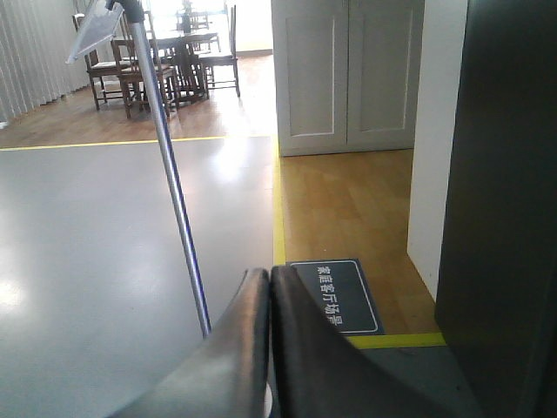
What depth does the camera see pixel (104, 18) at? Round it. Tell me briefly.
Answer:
The depth of pixel (104, 18) is 70 cm.
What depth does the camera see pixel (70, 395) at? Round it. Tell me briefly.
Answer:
The depth of pixel (70, 395) is 130 cm.
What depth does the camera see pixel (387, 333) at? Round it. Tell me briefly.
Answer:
The depth of pixel (387, 333) is 141 cm.
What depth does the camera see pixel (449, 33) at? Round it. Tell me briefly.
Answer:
The depth of pixel (449, 33) is 125 cm.
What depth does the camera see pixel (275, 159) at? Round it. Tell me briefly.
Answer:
The depth of pixel (275, 159) is 302 cm.
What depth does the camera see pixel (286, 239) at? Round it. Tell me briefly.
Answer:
The depth of pixel (286, 239) is 201 cm.
